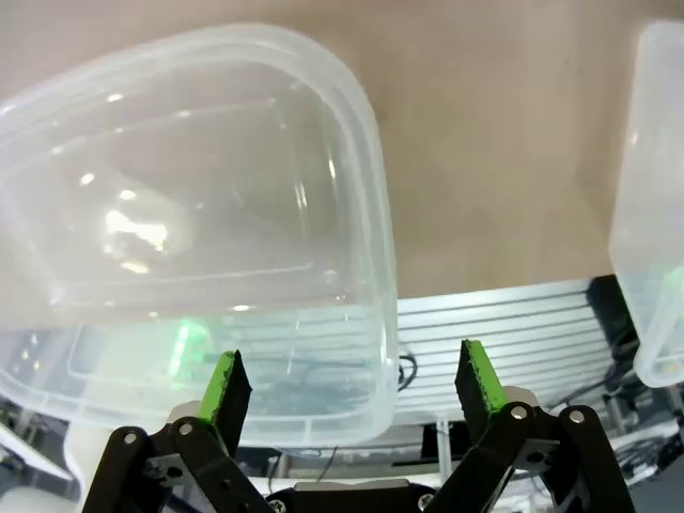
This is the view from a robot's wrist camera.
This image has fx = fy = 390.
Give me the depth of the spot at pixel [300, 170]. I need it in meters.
The distance from the camera to the spot at pixel [300, 170] is 0.207 m.
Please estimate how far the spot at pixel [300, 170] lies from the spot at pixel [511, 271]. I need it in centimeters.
distance from the spot at pixel [300, 170] to the spot at pixel [511, 271] is roughly 15.4 cm
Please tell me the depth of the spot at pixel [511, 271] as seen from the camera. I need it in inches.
The camera sees the spot at pixel [511, 271] at a depth of 9.7 in.
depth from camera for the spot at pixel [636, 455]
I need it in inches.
The z-distance from the camera to the spot at pixel [636, 455] is 23.2 in.
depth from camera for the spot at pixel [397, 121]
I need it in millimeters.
The estimated depth of the spot at pixel [397, 121] from the camera is 186 mm.
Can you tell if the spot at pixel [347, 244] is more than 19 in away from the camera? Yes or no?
No
